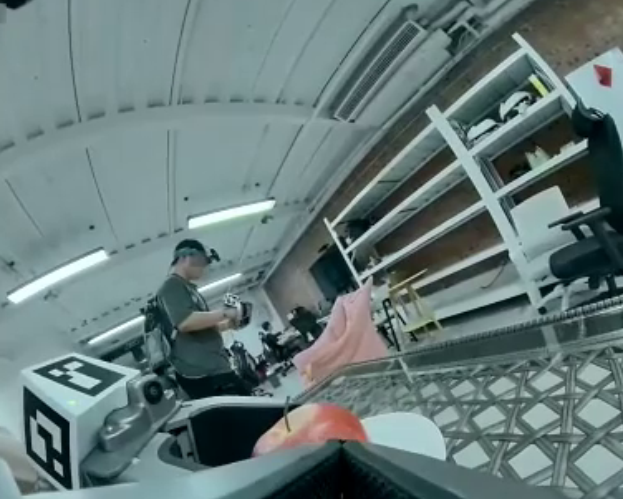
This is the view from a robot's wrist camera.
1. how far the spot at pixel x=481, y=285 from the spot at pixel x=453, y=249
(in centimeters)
It's about 56.2 cm.
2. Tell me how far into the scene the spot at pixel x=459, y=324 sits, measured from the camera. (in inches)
Looks like 92.2 in.
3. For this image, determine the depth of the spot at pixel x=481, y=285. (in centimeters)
The depth is 256.7 cm.
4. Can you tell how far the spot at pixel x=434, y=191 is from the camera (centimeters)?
Its depth is about 257.5 cm.
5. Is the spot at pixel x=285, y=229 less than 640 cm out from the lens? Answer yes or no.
Yes
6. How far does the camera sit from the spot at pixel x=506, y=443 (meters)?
The depth is 0.100 m.
